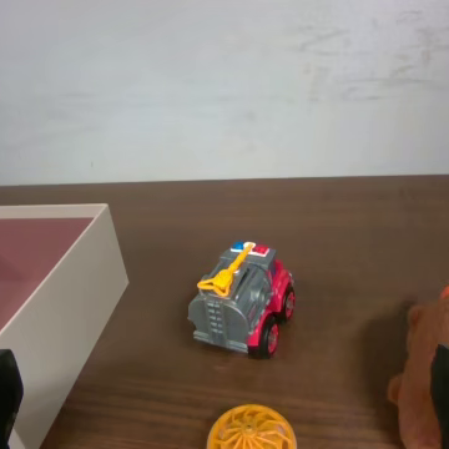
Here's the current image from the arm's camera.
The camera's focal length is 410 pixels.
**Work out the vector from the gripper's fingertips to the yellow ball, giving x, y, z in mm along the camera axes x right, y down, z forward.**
(23, 88, 144)

